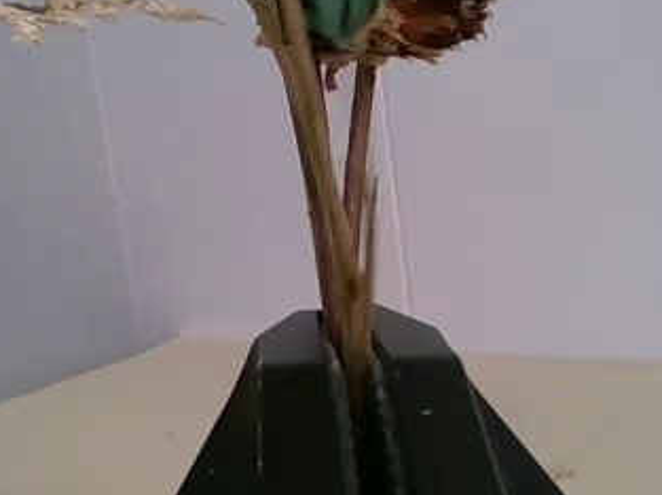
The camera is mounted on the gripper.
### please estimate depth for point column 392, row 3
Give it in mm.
99mm

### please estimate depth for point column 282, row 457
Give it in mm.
66mm

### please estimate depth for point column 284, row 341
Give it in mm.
81mm

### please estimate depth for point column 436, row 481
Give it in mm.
65mm

